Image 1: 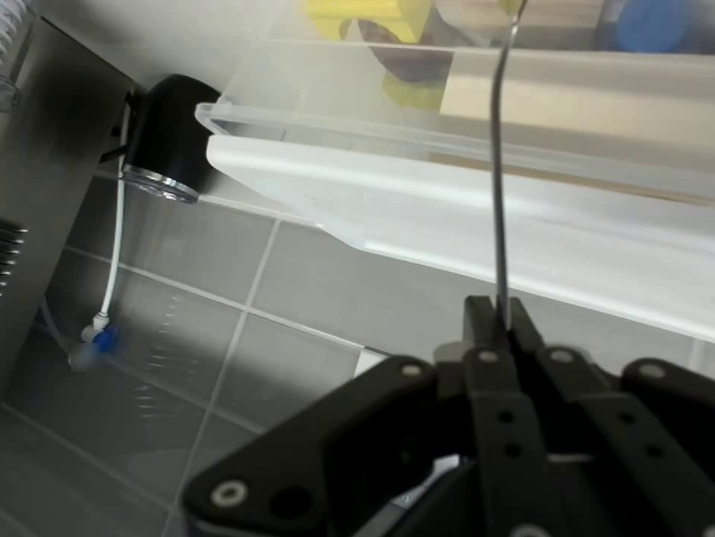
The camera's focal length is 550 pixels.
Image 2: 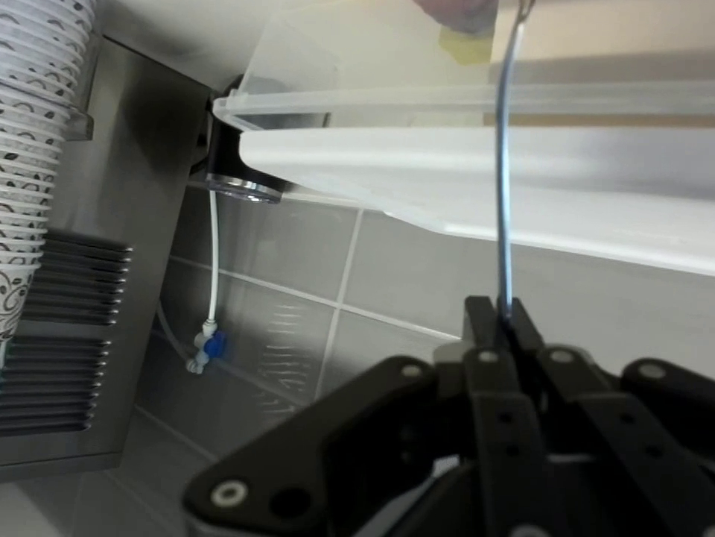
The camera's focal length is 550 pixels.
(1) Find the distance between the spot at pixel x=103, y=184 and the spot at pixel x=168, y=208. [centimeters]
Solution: approx. 7.7 centimeters
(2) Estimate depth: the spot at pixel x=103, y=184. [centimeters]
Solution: approx. 57.9 centimeters
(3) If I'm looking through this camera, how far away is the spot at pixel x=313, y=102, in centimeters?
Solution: approx. 20.4 centimeters
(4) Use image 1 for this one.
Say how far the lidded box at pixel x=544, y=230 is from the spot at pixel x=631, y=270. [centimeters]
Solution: approx. 6.1 centimeters
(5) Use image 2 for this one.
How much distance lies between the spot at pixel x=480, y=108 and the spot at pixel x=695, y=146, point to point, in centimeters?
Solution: approx. 6.0 centimeters
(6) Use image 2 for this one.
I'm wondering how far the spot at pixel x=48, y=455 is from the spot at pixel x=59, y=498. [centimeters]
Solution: approx. 33.4 centimeters
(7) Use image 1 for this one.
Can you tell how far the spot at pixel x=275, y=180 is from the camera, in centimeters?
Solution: approx. 30.7 centimeters
